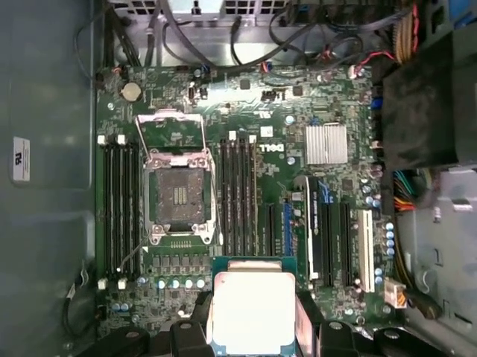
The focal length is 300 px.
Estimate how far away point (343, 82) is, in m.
0.330
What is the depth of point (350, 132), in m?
0.328
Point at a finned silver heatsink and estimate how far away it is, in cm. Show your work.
Location: (326, 144)
Edges: (305, 143), (347, 143)
Size in pixels = 347 - 305 = 42 px
Physical size: about 4.5 cm
Depth = focal length * physical size / size in pixels = 300 * 4.5 / 42 = 32.1 cm
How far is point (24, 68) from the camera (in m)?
0.213
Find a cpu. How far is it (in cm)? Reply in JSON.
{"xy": [251, 312], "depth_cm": 15.2}
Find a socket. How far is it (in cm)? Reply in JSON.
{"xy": [178, 195], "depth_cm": 31.5}
